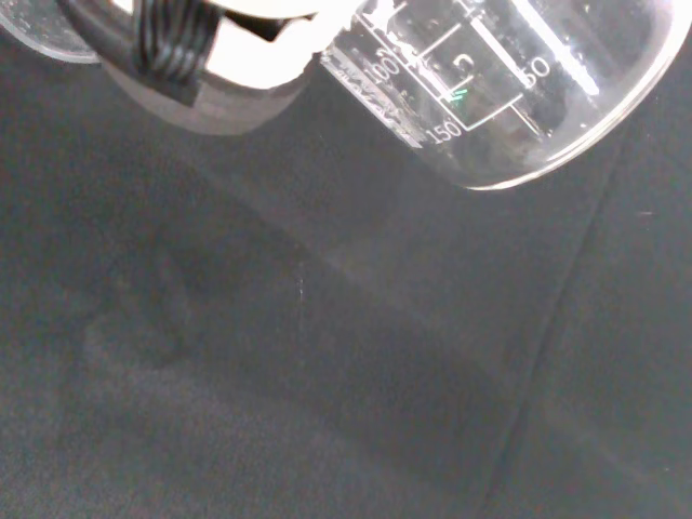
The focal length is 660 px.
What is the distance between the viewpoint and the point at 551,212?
38.3 centimetres

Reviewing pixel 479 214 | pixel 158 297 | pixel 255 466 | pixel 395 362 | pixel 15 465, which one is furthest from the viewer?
pixel 479 214

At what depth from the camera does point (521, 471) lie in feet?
1.226

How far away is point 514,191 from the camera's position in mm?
365

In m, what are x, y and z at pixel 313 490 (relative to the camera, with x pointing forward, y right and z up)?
(0.296, -0.016, -0.103)

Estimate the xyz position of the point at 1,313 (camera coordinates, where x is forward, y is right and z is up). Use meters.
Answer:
(0.225, -0.117, -0.018)

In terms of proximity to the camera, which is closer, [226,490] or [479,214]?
[226,490]

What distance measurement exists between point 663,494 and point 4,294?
429mm

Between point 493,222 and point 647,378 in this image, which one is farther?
point 647,378

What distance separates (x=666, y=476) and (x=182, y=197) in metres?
0.386

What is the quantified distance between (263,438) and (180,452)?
3.6cm

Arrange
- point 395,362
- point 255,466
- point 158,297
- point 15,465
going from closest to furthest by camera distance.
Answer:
point 15,465
point 158,297
point 255,466
point 395,362

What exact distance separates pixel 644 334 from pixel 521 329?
0.388 ft

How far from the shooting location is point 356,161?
0.305m

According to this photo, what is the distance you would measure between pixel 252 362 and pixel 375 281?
72 mm

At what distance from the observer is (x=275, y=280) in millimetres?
283

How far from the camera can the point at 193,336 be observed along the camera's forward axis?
0.864ft

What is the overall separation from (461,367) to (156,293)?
0.167 metres

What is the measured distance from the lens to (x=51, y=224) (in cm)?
23.3

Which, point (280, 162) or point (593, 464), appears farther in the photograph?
point (593, 464)

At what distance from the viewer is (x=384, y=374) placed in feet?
1.042

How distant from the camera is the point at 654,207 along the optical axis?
440mm

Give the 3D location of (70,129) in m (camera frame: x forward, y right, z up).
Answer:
(0.236, -0.099, 0.047)
